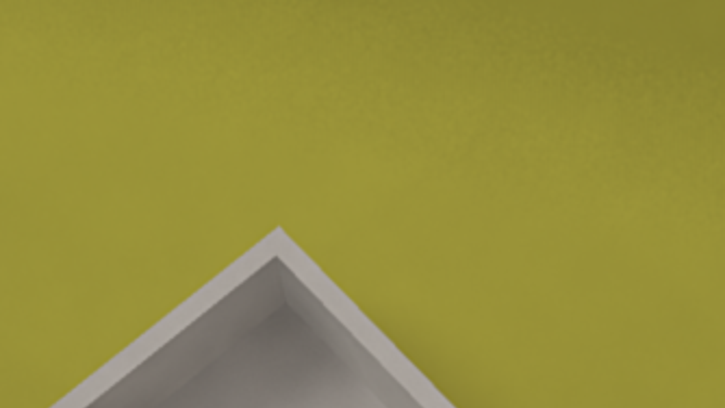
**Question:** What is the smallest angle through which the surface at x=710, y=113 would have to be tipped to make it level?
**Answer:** 0°

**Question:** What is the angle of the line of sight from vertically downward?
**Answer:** 27°

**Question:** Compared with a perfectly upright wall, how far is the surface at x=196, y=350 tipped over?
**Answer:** 0°

